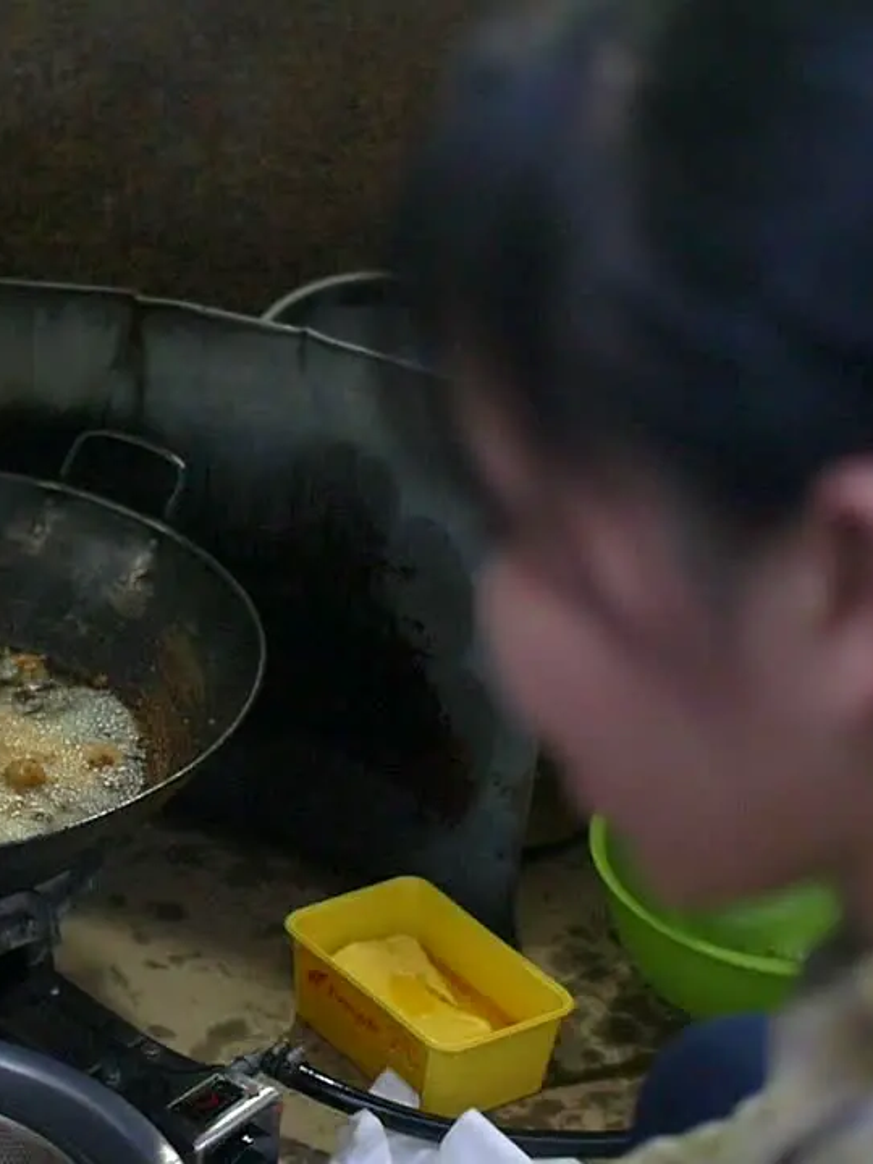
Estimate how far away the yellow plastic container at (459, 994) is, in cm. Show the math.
Edges: (298, 908), (535, 1093)
Actual span: about 22.1 cm
Span in the image = sqrt((535 - 298)^2 + (1093 - 908)^2) = 301 px
Focal length: about 1990 px
Depth = focal length * actual span / span in the image = 1990 * 22.1 / 301 = 146.1 cm
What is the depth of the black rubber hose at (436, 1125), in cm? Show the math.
Edges: (256, 1063), (622, 1153)
Actual span: about 24.7 cm
Span in the image = sqrt((622 - 256)^2 + (1153 - 1063)^2) = 377 px
Depth = focal length * actual span / span in the image = 1990 * 24.7 / 377 = 130.4 cm
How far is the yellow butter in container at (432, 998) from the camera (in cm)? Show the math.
Edges: (360, 940), (479, 1041)
Actual span: about 11.6 cm
Span in the image = sqrt((479 - 360)^2 + (1041 - 940)^2) = 156 px
Depth = focal length * actual span / span in the image = 1990 * 11.6 / 156 = 148.0 cm
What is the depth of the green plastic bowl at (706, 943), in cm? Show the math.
Edges: (588, 848), (838, 920)
Actual span: about 19.3 cm
Span in the image = sqrt((838 - 588)^2 + (920 - 848)^2) = 260 px
Depth = focal length * actual span / span in the image = 1990 * 19.3 / 260 = 147.7 cm
